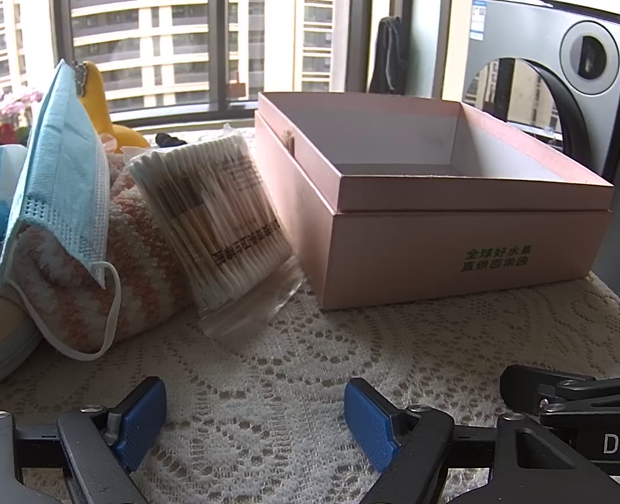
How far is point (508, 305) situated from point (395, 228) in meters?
0.089

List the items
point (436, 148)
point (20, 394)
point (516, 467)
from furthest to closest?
point (436, 148) > point (20, 394) > point (516, 467)

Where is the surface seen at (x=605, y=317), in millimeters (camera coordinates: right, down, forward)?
(186, 36, 222)

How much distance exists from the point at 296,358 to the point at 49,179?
123mm

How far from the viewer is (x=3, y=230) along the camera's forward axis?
162 millimetres

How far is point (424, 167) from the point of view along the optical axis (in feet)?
1.307

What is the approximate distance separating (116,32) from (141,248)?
184.1 cm

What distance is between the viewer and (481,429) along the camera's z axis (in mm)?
95

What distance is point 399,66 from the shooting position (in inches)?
66.88

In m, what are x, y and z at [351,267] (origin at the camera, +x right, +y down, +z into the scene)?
(0.019, 0.007, 0.197)

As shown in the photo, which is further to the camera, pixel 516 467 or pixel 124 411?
pixel 124 411

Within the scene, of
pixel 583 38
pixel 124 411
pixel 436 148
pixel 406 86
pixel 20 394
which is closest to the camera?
pixel 124 411

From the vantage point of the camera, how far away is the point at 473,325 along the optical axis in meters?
0.209

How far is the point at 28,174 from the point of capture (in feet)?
0.418

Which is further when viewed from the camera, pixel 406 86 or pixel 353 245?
pixel 406 86

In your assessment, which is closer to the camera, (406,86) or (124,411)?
(124,411)

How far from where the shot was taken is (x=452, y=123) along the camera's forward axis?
39.0 cm

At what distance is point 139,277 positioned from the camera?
17.6 cm

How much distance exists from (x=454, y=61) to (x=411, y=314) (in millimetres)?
1449

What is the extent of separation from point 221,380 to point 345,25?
2.087 m

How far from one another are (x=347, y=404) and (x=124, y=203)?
128 mm

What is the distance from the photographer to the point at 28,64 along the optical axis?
1.486m

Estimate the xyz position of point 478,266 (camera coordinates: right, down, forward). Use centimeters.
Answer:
(9.0, 0.7, 21.9)
